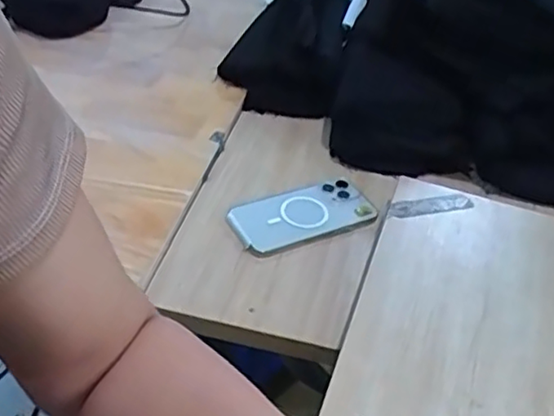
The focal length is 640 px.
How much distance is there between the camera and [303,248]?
670 mm

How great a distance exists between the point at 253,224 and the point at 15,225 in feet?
1.407

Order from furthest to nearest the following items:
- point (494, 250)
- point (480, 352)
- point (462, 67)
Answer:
1. point (462, 67)
2. point (494, 250)
3. point (480, 352)

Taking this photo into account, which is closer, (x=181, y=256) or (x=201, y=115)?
(x=181, y=256)

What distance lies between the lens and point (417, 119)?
782 mm

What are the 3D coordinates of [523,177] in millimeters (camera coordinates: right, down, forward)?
(308, -38, 787)

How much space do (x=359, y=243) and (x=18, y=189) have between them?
0.480m

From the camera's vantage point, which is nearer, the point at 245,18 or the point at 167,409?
the point at 167,409

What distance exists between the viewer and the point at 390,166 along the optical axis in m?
0.796

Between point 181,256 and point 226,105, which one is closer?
point 181,256

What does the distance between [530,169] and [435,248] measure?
0.739 feet

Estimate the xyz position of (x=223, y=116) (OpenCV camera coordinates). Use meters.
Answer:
(-0.070, -0.121, 0.849)

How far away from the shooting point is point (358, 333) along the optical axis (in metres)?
0.553

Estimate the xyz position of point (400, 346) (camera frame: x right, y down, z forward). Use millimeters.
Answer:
(106, 119, 542)

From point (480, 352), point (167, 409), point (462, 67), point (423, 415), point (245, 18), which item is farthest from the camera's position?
point (245, 18)

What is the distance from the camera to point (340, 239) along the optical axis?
2.266ft

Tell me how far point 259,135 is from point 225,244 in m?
0.207

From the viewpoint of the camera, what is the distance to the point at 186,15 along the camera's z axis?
1060mm

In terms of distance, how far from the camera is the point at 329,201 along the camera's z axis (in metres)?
0.730

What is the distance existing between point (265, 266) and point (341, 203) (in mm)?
131

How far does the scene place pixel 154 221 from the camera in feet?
2.223

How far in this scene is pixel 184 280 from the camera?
0.623 meters

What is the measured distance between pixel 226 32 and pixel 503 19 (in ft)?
1.517
